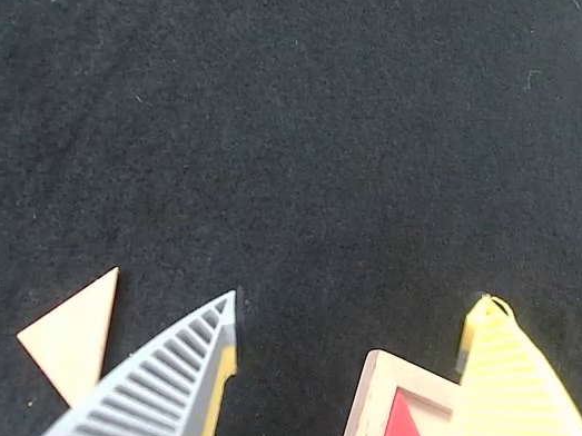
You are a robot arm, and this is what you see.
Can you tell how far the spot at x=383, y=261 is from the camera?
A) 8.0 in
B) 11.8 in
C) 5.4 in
A)

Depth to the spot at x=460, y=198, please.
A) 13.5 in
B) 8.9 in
B)

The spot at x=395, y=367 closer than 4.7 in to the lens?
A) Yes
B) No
B)

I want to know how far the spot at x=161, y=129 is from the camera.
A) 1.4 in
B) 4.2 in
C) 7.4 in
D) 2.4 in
C)

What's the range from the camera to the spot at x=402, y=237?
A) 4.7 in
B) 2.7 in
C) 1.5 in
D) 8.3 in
D)

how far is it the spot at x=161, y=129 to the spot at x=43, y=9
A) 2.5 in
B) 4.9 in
A)

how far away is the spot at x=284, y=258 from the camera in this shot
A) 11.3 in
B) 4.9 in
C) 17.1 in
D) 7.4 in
D)

